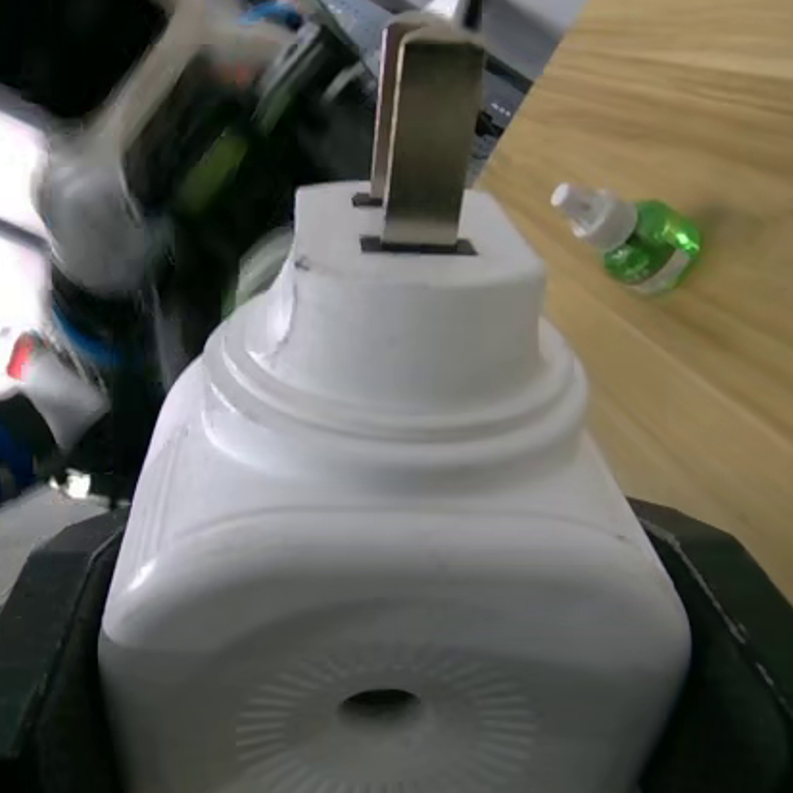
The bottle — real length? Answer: 8.1 cm
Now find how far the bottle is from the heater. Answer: 39.1 cm
